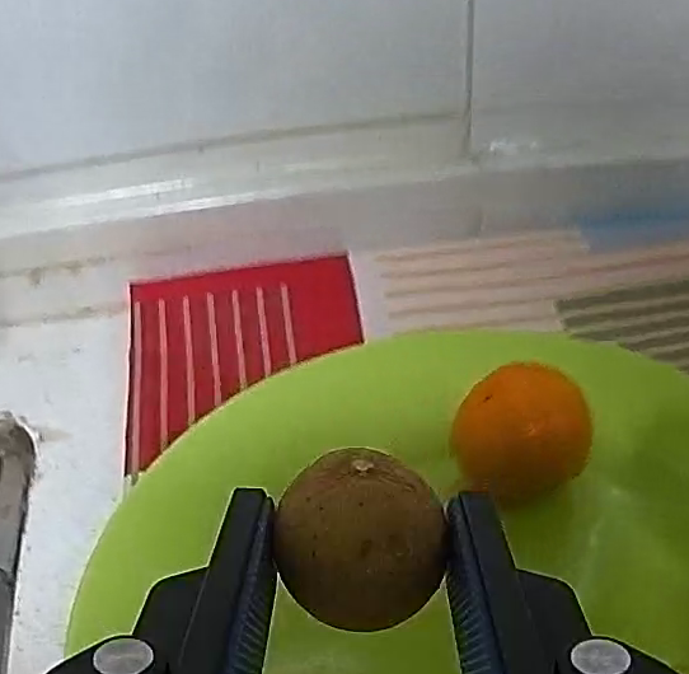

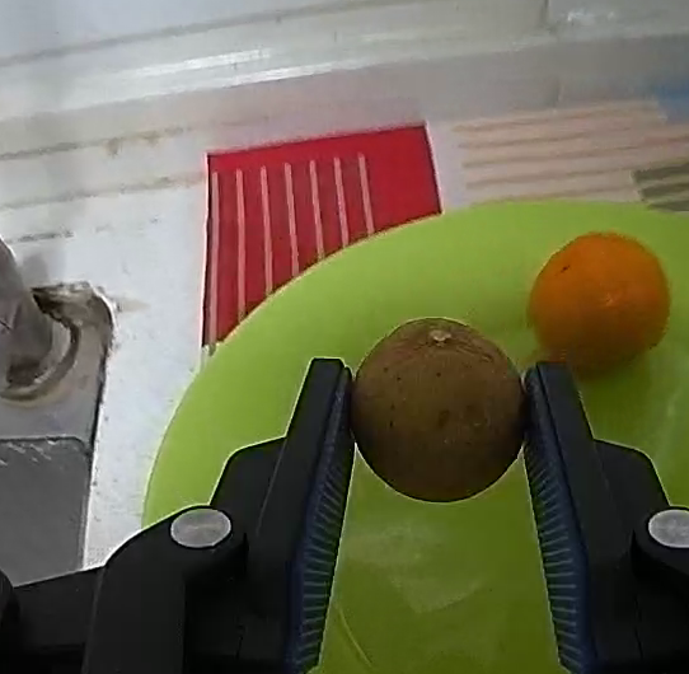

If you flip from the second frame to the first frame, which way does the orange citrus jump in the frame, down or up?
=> down
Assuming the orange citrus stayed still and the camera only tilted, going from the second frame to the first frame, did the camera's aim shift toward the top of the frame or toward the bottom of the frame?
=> toward the top of the frame
